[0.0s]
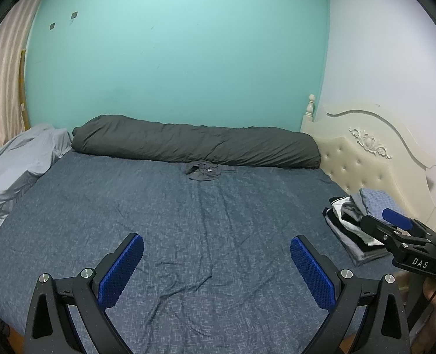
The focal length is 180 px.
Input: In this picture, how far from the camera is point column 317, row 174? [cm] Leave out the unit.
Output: 118.3
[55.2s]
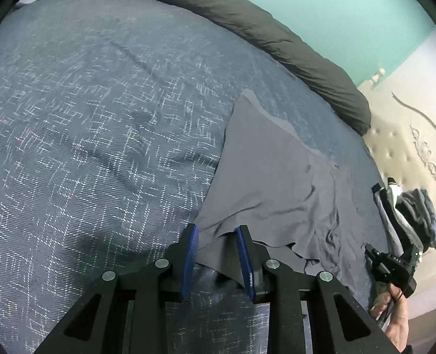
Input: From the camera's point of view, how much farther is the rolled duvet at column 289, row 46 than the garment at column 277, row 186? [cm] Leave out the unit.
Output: 42.3
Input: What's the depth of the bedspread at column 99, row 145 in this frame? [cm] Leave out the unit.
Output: 10.7
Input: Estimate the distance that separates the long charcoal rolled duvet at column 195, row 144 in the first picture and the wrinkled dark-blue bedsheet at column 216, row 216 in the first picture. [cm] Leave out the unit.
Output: 53.7
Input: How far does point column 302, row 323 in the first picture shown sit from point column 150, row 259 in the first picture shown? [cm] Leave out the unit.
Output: 51.1
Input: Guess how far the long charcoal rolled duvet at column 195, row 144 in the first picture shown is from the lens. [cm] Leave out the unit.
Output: 111.5
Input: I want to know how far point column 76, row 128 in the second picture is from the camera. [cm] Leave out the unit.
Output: 10.0
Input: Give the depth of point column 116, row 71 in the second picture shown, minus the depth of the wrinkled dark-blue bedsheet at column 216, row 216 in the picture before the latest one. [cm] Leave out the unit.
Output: -60.1
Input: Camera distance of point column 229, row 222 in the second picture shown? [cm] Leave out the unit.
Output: 13.8
